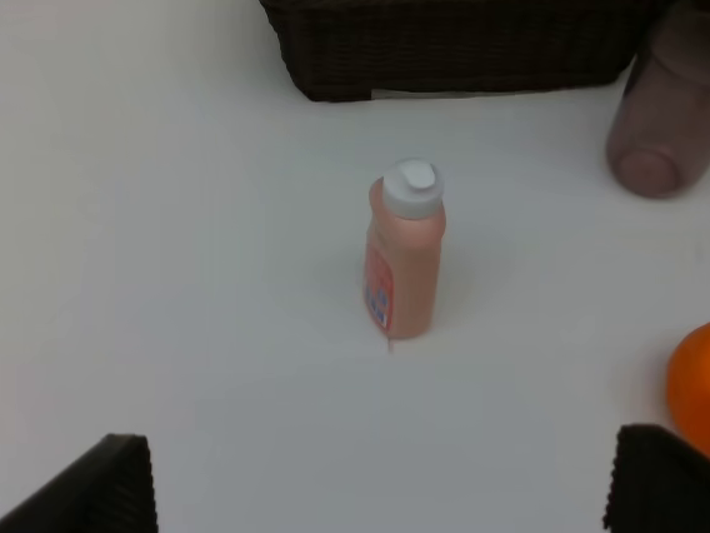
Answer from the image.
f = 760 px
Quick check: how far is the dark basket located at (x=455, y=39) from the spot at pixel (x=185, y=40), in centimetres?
Best guess: 20.4 centimetres.

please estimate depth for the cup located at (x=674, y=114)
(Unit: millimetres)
It's 424 millimetres away.

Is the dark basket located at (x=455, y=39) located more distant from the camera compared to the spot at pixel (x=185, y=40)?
No

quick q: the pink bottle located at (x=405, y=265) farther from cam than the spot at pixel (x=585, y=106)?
No

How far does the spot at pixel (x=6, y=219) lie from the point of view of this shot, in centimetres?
Maybe 46.8 centimetres.

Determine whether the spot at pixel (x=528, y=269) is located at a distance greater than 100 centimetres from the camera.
No

